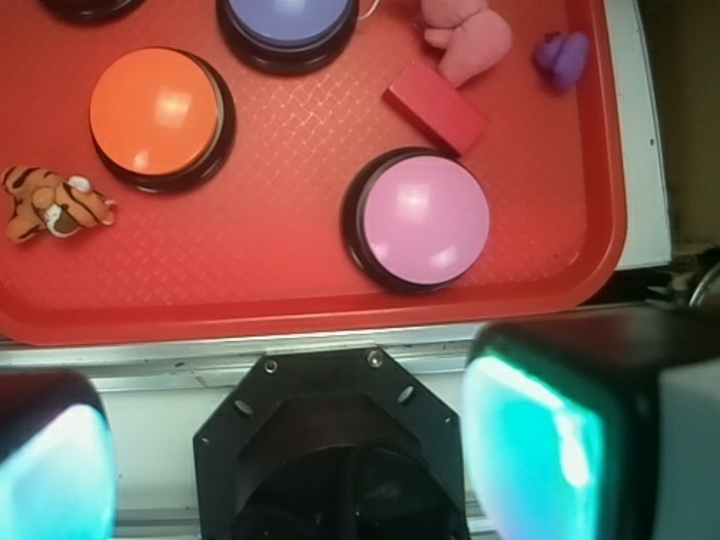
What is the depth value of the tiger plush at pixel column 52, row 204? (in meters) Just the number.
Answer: 0.253
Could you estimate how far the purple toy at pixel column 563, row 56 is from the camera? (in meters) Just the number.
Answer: 0.271
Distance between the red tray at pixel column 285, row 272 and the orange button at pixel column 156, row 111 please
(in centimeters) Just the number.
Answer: 11.6
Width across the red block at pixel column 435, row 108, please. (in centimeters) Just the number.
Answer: 3.1
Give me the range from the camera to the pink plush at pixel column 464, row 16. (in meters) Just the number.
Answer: 0.258
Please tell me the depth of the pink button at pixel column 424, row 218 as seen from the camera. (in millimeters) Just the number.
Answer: 253
